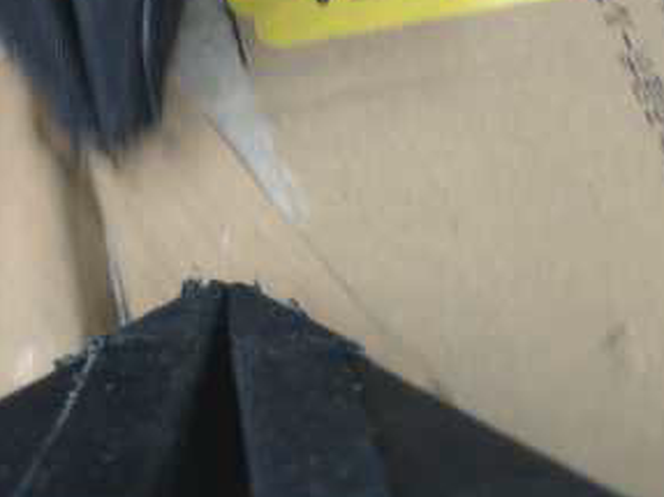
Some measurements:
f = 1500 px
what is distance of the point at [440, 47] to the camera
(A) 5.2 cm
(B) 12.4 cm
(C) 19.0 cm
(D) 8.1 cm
C
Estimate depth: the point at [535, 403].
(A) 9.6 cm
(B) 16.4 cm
B
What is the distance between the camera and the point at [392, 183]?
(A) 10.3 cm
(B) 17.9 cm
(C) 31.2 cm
B
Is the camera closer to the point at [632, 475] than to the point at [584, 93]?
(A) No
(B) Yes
B
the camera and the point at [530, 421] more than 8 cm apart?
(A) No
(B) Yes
B
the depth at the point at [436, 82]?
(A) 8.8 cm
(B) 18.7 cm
B
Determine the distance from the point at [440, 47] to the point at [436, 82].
0.6 cm
